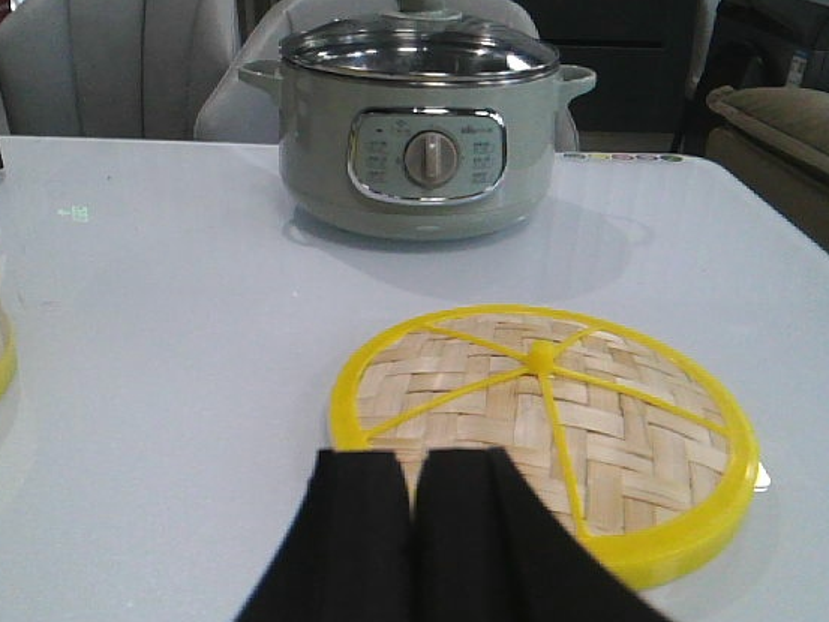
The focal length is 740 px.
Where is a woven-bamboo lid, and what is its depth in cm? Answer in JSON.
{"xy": [627, 438], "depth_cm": 34.9}
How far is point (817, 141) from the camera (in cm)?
129.7
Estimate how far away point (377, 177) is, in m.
0.56
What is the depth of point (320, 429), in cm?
40.0
